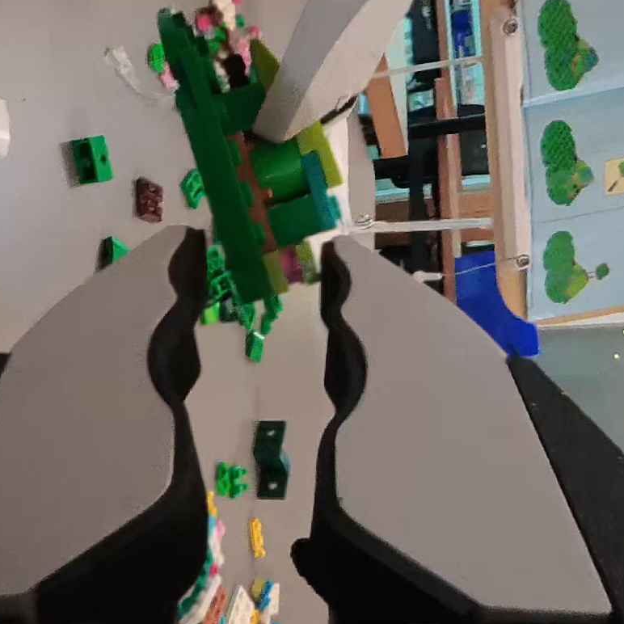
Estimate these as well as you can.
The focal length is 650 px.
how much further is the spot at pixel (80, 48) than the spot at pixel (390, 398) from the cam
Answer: Roughly 142 mm
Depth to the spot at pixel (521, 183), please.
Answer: Roughly 546 mm
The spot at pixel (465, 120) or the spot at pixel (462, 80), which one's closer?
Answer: The spot at pixel (465, 120)
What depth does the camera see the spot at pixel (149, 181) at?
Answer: Roughly 267 mm
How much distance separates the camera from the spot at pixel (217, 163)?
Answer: Roughly 119 mm
